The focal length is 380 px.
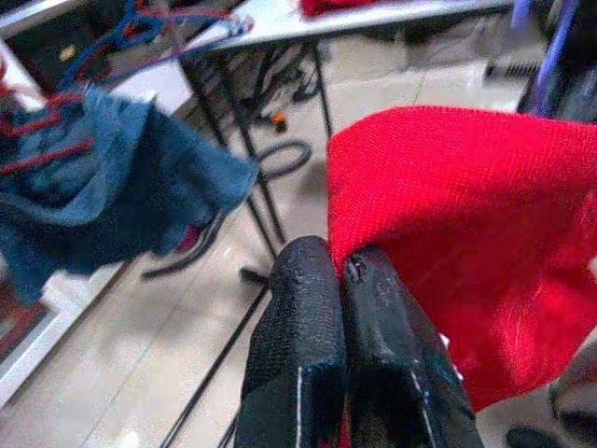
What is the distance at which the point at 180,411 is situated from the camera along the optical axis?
971 millimetres

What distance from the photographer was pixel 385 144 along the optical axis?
86 mm

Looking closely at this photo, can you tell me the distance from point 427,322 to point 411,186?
0.109 feet

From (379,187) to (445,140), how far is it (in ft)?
0.057

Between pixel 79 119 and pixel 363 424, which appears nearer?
pixel 363 424

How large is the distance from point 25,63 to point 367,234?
1301mm

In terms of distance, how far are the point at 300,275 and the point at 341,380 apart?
0.020 metres

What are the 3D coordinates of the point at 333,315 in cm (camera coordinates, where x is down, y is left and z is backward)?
(1.5, -0.5, -6.3)

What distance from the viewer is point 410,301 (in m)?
0.066

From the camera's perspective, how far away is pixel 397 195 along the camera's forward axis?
0.279 feet

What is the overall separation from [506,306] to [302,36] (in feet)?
2.505

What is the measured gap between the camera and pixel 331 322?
0.201 ft

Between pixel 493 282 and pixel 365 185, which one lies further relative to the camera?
pixel 493 282

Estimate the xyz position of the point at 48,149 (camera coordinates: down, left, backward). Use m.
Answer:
(-0.110, 0.370, -0.558)

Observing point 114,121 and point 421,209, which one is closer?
point 421,209

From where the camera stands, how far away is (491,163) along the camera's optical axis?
0.087 meters

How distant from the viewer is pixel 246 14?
931mm

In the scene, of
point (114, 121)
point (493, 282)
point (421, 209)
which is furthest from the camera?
point (114, 121)

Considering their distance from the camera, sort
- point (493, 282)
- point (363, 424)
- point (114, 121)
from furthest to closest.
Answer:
point (114, 121)
point (493, 282)
point (363, 424)

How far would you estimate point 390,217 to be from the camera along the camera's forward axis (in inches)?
3.26

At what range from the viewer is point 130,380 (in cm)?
107.6

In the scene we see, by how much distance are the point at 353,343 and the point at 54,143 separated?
63.3 centimetres

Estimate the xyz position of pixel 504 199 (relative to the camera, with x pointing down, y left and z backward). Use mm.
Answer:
(-6, -50, -92)
